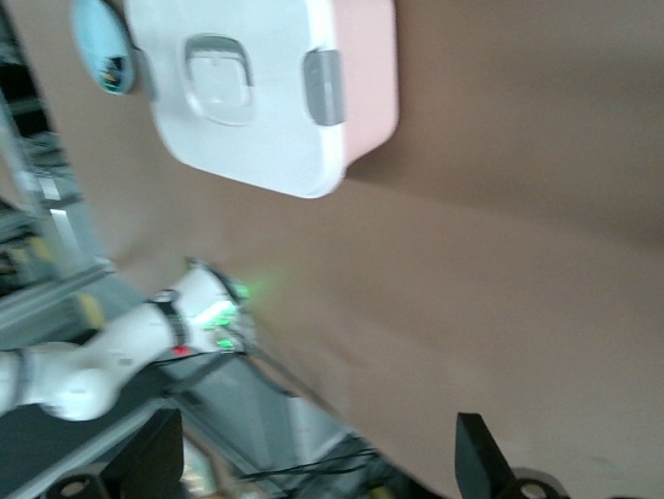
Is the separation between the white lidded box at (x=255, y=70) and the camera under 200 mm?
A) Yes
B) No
B
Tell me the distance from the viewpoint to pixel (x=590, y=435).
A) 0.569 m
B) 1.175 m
A
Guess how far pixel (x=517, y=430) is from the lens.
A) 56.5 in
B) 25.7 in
B
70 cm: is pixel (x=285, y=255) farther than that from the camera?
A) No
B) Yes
B
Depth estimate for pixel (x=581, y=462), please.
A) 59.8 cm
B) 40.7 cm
A
